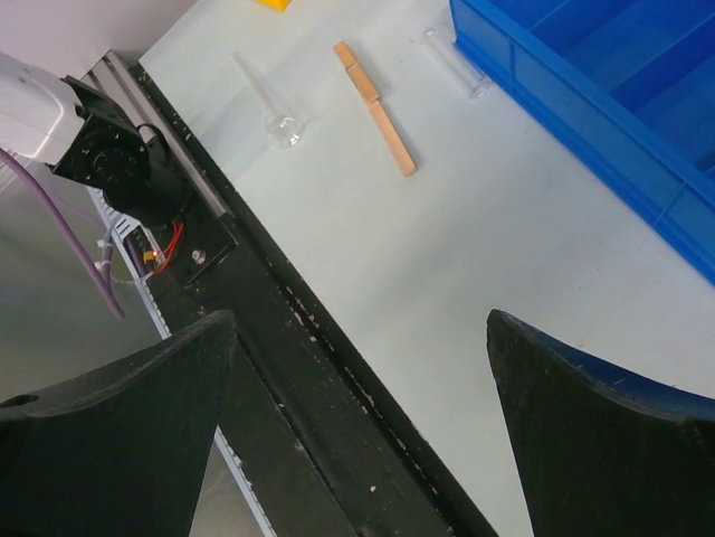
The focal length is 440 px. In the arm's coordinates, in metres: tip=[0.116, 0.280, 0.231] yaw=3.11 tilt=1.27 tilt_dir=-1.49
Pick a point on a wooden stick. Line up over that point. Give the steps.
Wooden stick: at (374, 106)
Where the gripper would land: (460, 385)
Offset right in the picture ~ -0.057 m
Offset up in the picture ~ 0.266 m
Picture right, in the arm's axes = (cos(yaw), sin(yaw)) = (cos(3.11), sin(3.11)) = (-1.000, 0.032)
Picture up, in the arm's axes = (-sin(yaw), cos(yaw)) = (-0.032, -1.000)
Move = offset right * picture right + offset up * picture up = -0.057 * (-1.000, 0.032) + 0.266 * (-0.032, -1.000) = (0.048, -0.268) m
Target = tip + move = (0.116, 0.280) + (0.048, -0.268) = (0.164, 0.012) m
Distance to move = sqrt(0.048**2 + (-0.268)**2) = 0.272 m
Lined up to begin with (within 0.02 m)? 0.272 >= 0.02, so no
